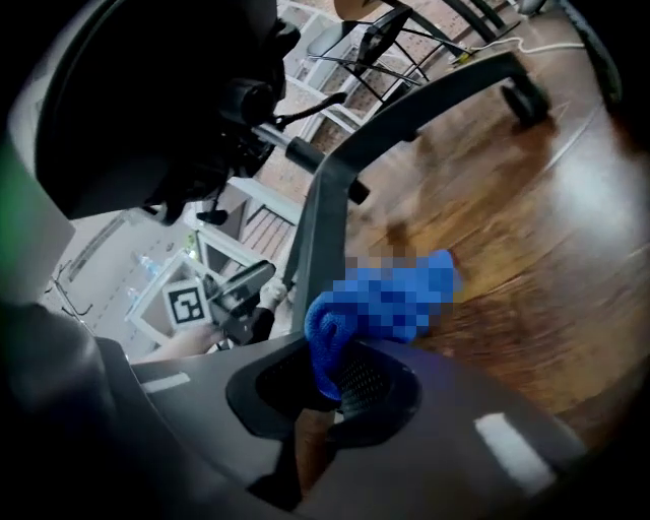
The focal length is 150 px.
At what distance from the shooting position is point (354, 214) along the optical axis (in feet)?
1.600

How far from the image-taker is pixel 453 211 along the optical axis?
15.5 centimetres

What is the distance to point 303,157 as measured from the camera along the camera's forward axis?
0.856 ft

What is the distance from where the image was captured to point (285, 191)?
2969 millimetres

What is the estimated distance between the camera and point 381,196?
376mm

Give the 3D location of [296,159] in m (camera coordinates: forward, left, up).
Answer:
(0.264, 0.060, 0.185)

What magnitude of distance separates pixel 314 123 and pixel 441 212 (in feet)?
7.496

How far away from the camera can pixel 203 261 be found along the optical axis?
3.878ft

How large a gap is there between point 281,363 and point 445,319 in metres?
0.136

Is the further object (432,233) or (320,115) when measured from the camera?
(320,115)

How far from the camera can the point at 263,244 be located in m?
2.647

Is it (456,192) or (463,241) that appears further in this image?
(456,192)

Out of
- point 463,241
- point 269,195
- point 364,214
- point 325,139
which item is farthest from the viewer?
point 325,139

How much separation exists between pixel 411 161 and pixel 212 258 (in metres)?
1.658

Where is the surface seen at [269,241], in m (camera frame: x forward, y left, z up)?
(2.755, 1.078, 0.278)

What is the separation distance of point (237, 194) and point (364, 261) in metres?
1.130

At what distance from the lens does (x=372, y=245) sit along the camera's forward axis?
0.294 m

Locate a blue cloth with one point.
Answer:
(382, 304)
